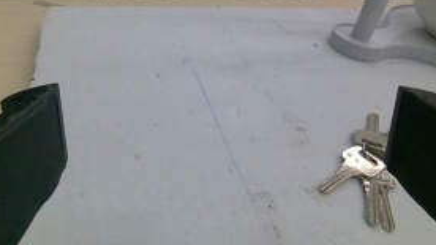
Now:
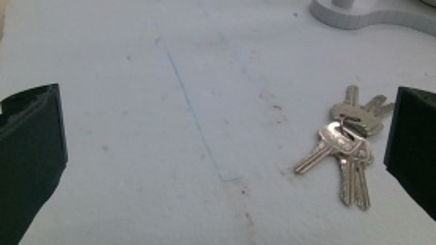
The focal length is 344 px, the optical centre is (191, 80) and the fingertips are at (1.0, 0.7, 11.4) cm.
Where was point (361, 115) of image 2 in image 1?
[382, 140]
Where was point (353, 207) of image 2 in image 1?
[377, 228]
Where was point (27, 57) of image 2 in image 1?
[62, 69]
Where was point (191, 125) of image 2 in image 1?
[219, 141]
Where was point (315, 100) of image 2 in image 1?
[337, 125]
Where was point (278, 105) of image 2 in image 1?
[301, 127]
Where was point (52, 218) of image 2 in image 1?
[89, 220]
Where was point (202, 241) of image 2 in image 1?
out of view
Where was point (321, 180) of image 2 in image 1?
[345, 200]
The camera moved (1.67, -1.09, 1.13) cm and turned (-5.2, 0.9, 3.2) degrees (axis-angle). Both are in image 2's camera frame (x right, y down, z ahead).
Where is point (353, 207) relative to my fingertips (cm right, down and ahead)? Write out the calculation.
In image 1: (377, 228)
Lens distortion: small
Corrected for the turn = (377, 228) rotated by (5.2, -0.9, -3.2) degrees = (371, 181)
Shift in y = 181 - 207 = -26 px
Pixels from centre = 181 - 80 = 101 px
Depth = (focal length * move down - pixels from centre * move ahead) / shift = (344 * (-1.09) - 101 * 1.13) / (-26) = (-374.96 - 114.13) / (-26) = -489.09 / (-26) = 18.8 cm
Right of the camera = (x - centre x) * depth / focal length = (353 - 191) * 18.8 / 344 = 8.9 cm
Down from the camera = (y - centre y) * depth / focal length = (207 - 80) * 18.8 / 344 = 6.9 cm
From the fingertips = (right, down, depth) - fingertips = (8.9, 6.9, 18.8) - (1.0, 0.7, 11.4) = (7.9, 6.2, 7.4) cm
Would the fingertips close on that exact spot? no
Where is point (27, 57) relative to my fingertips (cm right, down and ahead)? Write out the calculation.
In image 1: (62, 69)
Lens distortion: small
Corrected for the turn = (62, 69) rotated by (5.2, -0.9, -3.2) degrees = (54, 45)
Shift in x = 54 - 27 = 27 px
Pixels from centre = 54 - 191 = -137 px
Depth = (focal length * move right - pixels from centre * move ahead) / shift = (344 * 1.67 - (-137) * 1.13) / 27 = (574.48 - (-154.81)) / 27 = 729.29 / 27 = 27.0 cm
Right of the camera = (x - centre x) * depth / focal length = (27 - 191) * 27.0 / 344 = -12.9 cm
Down from the camera = (y - centre y) * depth / focal length = (57 - 80) * 27.0 / 344 = -1.8 cm
From the fingertips = (right, down, depth) - fingertips = (-12.9, -1.8, 27.0) - (1.0, 0.7, 11.4) = (-13.9, -2.5, 15.6) cm
Would the fingertips close on that exact spot? no
